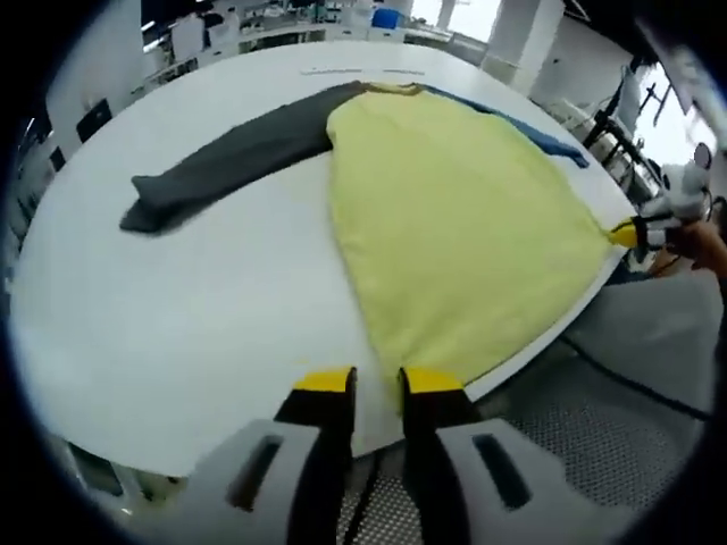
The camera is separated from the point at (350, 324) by 145mm.
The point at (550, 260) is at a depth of 189mm.
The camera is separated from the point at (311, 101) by 281mm.
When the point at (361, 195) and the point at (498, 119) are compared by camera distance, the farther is the point at (498, 119).
